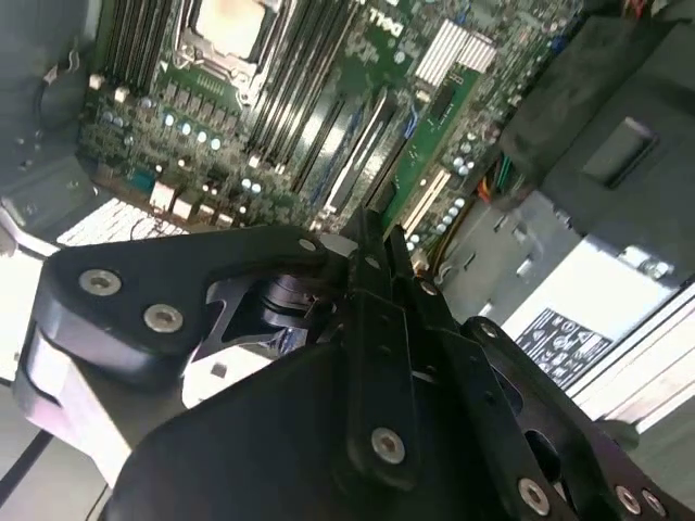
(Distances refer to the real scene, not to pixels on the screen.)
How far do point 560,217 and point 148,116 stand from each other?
1.059 feet

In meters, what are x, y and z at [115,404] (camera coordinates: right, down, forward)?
(-0.036, 0.023, 0.067)

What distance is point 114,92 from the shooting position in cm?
33.4

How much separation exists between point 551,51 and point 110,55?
33.3cm

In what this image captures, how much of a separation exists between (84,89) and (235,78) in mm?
127

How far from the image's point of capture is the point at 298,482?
0.201 feet

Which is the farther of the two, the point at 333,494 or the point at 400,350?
the point at 400,350

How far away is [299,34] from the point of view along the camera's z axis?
31.4 centimetres

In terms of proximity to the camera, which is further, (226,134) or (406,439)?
(226,134)

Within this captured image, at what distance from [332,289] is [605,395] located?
1.661 ft

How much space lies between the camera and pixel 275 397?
7.2 cm

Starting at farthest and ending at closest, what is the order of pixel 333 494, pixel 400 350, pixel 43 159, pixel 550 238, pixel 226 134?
pixel 226 134, pixel 43 159, pixel 550 238, pixel 400 350, pixel 333 494

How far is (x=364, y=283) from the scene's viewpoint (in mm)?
111

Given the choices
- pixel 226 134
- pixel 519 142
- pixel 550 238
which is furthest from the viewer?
pixel 226 134

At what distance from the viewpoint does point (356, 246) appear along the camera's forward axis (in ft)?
0.446

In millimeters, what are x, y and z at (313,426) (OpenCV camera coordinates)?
(-5, 28, 71)

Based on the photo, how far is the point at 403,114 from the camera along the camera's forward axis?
13.37 inches

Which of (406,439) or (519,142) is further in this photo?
(519,142)

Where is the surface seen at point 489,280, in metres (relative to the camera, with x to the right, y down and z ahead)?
(0.099, 0.016, 0.297)

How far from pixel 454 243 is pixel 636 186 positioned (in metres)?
0.174

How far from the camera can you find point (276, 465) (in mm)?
62

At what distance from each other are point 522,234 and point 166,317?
25.6 centimetres

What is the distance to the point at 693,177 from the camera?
0.199 m
